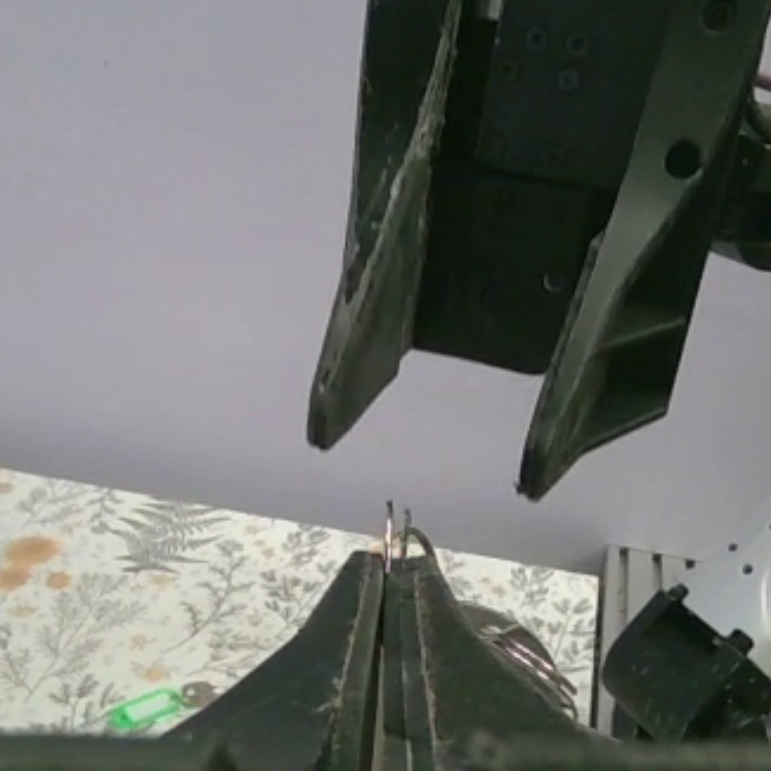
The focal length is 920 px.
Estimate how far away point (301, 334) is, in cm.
83.4
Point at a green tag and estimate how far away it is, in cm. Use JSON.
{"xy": [152, 708], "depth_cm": 62.6}
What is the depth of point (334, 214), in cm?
77.9
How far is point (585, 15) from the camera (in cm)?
21.0
